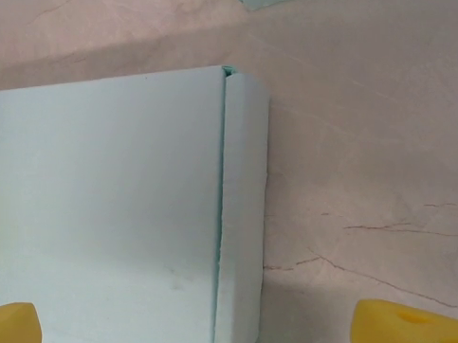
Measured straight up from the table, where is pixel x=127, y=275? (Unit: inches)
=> It's 1.6 in up.
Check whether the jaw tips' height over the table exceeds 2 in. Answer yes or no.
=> yes
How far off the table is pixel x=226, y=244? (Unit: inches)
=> Its height is 1.6 in.
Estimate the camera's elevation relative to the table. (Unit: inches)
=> The camera is at 6.1 in.
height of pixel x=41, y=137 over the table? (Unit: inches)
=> Its height is 1.6 in.
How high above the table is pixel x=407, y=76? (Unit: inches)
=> Its height is 0.0 in.
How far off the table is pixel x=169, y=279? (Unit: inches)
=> It's 1.6 in up.
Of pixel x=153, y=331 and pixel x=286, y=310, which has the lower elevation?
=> Pixel x=286, y=310 is lower.
